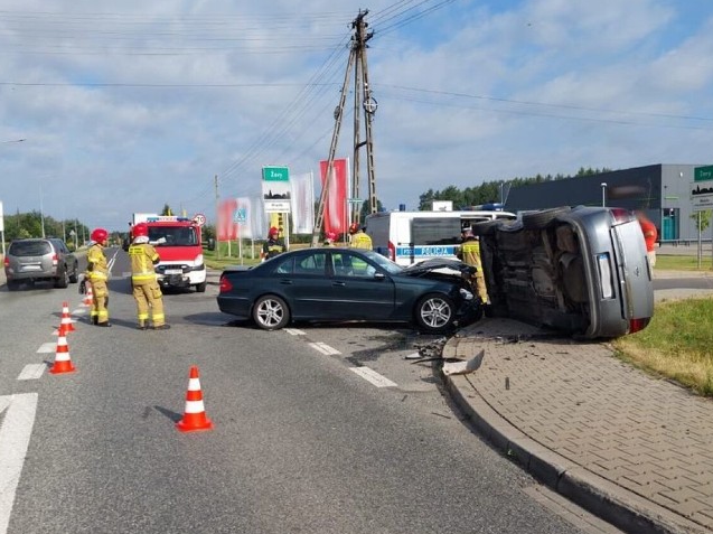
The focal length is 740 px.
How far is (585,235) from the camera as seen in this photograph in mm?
8826

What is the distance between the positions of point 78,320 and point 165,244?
5.84m

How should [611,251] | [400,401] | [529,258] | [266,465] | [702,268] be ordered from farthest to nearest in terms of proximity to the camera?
1. [702,268]
2. [529,258]
3. [611,251]
4. [400,401]
5. [266,465]

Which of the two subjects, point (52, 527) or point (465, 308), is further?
point (465, 308)

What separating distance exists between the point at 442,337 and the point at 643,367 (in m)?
4.05

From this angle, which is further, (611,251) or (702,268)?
(702,268)

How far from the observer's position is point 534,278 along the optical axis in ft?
34.5

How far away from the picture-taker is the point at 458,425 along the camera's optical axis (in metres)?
6.46

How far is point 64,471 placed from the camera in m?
5.17

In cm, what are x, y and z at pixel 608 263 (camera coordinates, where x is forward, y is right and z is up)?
(881, 297, 4)

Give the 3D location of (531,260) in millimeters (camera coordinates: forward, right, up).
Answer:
(10465, 2447, 92)

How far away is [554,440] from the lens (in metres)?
5.50

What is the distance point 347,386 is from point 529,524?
4.02 meters

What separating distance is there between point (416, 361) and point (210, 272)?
77.6 ft

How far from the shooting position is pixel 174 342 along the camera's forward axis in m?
11.7

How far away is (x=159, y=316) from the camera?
13.0 meters

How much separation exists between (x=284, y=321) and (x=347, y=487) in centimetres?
819

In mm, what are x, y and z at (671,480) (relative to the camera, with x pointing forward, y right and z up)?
(4539, 1915, -1303)

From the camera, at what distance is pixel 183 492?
4.75 meters

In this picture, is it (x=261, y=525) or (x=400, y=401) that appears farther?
(x=400, y=401)

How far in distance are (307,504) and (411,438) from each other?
169 centimetres

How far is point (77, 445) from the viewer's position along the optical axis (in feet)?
19.1

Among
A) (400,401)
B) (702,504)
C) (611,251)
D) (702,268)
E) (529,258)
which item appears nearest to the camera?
(702,504)
